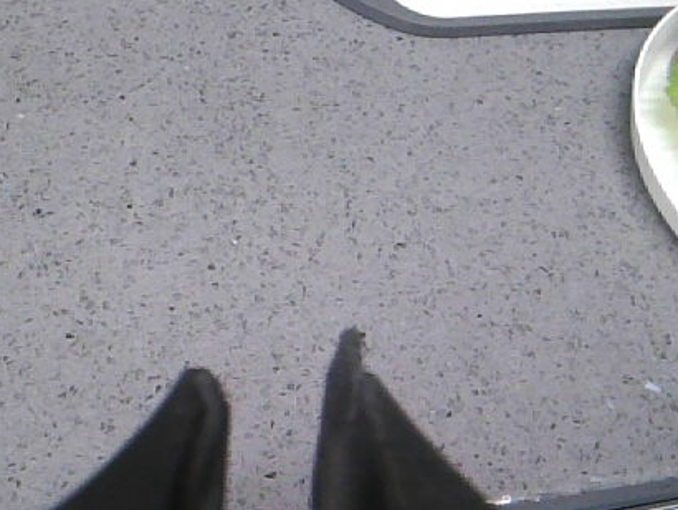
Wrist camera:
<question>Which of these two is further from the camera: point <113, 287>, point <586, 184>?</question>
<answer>point <586, 184></answer>
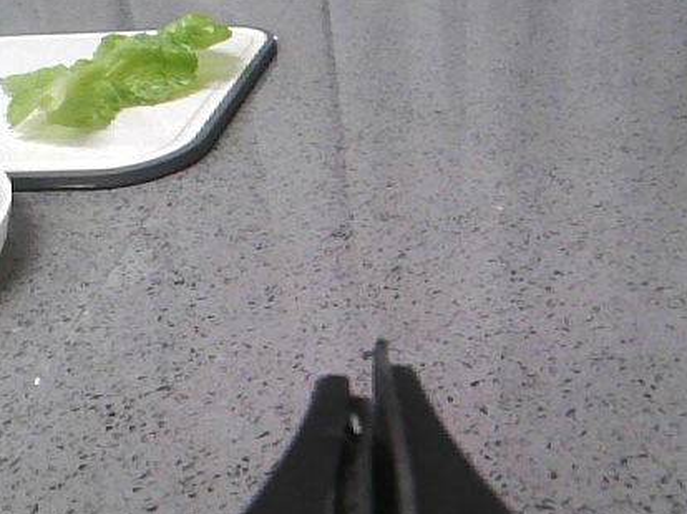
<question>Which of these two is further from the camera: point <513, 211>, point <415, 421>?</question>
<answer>point <513, 211></answer>
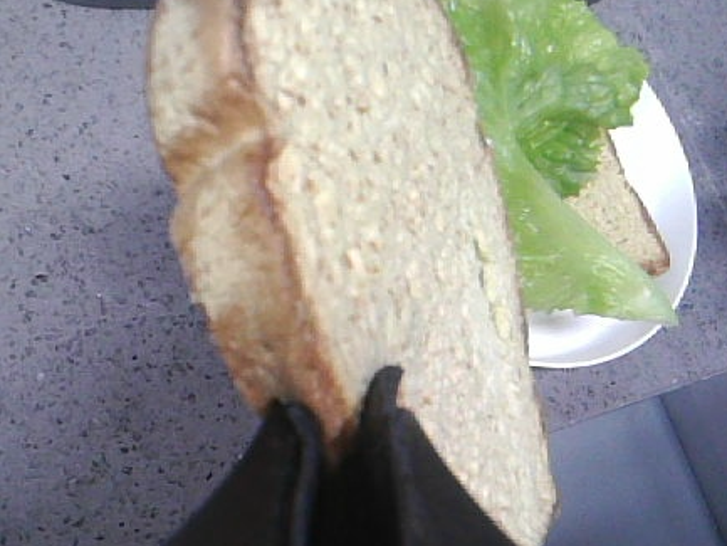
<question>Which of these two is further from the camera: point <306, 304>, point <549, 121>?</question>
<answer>point <549, 121></answer>
